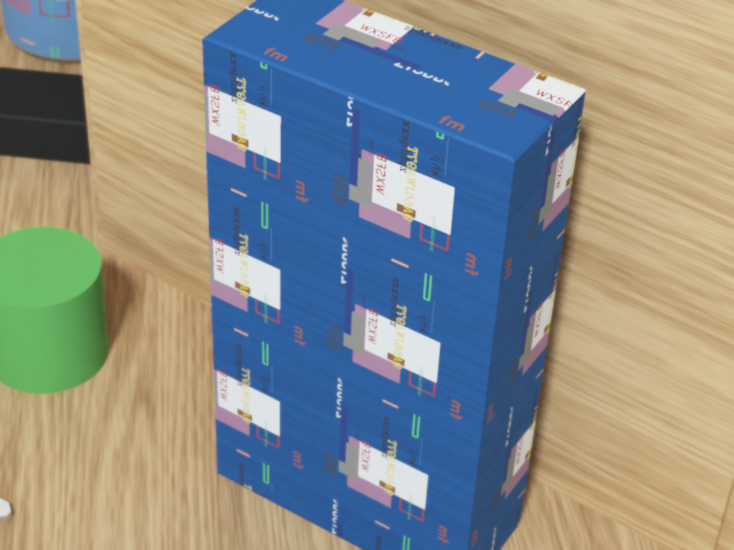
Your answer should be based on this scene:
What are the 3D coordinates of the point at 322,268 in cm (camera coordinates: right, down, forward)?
(-1.3, -0.2, 44.3)

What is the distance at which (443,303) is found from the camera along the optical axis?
0.423 meters

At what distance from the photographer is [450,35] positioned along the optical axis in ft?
1.485

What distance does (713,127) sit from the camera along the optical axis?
16.34 inches

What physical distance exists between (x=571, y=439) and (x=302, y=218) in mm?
132

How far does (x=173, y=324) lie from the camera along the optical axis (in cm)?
58.5

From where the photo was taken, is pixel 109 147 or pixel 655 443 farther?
pixel 109 147

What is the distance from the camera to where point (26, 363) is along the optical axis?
546 mm

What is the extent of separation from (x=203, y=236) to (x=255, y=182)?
0.138m

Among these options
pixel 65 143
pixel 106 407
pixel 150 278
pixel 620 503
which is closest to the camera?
pixel 620 503

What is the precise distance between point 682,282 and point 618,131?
1.91 inches

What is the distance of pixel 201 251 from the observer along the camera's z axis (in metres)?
0.578

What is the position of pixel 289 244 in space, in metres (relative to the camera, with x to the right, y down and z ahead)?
(-0.022, -0.009, 0.445)

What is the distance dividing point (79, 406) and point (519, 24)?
0.708 ft

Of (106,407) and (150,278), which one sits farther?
(150,278)

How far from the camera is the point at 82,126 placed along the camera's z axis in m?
0.644

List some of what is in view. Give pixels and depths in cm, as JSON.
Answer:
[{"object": "box", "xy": [380, 269], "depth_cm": 43.0}]

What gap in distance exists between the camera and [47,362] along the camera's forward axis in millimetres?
546
